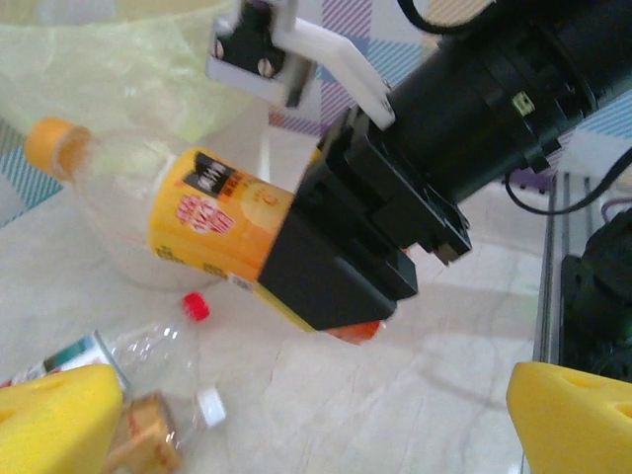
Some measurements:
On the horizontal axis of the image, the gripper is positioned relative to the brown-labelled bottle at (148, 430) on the right.
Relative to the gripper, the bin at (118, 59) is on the left.
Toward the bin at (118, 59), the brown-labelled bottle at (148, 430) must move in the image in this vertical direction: up.
